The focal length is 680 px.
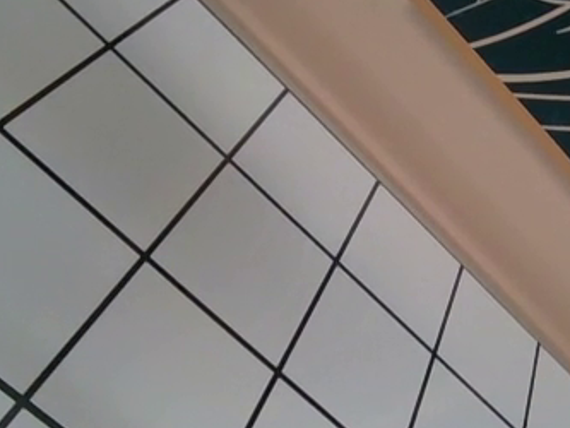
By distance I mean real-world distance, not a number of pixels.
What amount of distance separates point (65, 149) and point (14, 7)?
9.3 centimetres

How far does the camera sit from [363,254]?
0.479 metres

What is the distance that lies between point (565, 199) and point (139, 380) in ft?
1.157

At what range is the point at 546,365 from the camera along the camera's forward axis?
55.3 cm

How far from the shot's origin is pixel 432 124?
52.3cm

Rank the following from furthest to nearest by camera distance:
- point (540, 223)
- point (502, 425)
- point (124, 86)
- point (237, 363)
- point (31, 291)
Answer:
point (540, 223), point (502, 425), point (124, 86), point (237, 363), point (31, 291)

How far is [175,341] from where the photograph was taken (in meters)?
0.359

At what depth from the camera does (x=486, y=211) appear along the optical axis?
0.547 m

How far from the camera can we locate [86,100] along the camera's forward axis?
0.398 m

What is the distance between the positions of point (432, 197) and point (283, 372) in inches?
9.05

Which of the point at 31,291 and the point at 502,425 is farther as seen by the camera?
the point at 502,425

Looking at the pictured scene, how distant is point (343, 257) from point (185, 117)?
0.460 ft

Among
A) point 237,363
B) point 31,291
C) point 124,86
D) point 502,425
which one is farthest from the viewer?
point 502,425

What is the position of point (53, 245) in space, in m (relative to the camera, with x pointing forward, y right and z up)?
(0.344, -0.114, -0.016)

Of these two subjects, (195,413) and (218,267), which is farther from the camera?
(218,267)

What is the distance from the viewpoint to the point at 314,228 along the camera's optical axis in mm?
461

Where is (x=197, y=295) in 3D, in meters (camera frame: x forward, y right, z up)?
(0.381, -0.048, -0.045)

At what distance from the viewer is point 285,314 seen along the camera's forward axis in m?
0.412

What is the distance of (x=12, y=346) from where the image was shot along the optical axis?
1.016ft

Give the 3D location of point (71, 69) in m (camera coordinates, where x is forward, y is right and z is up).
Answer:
(0.401, -0.123, 0.083)

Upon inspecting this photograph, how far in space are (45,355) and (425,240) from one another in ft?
1.018

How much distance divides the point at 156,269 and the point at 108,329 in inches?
1.79

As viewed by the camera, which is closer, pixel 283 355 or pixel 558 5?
pixel 283 355
